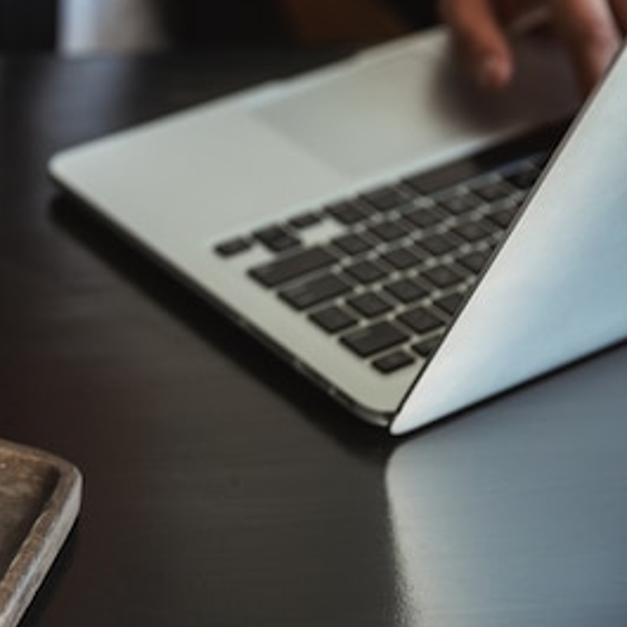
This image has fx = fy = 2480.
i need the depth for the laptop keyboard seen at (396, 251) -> 41.3 in
